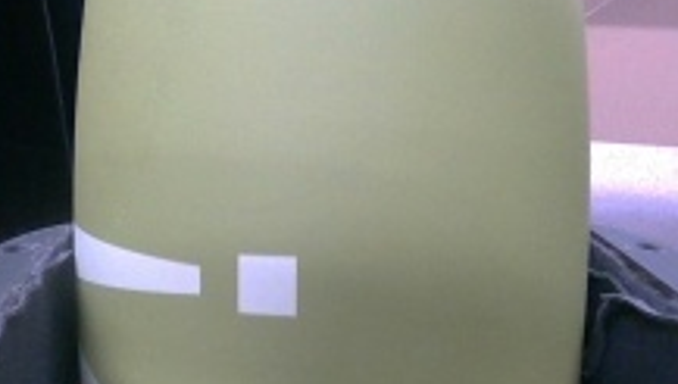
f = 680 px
How far back from the lens is the bottle at pixel (x=332, y=226) (cm)?
6.7 centimeters
please estimate depth for pixel (x=189, y=104)
I need it in cm.
6.8 centimeters
Where along the depth axis is pixel (x=285, y=207), counting from the camera (cm)?
6.7 centimeters
From where this photo was taken, how far away is pixel (x=548, y=288) (cm)?
7.6 centimeters
Seen from the camera, which is farther off, pixel (x=507, y=216) or pixel (x=663, y=145)?
pixel (x=663, y=145)
Does the gap between the lens and pixel (x=542, y=248) exceed 4 centimeters? Return a boolean.
true
camera to pixel (x=563, y=54) distance pls
I need it in cm.
7.4 centimeters
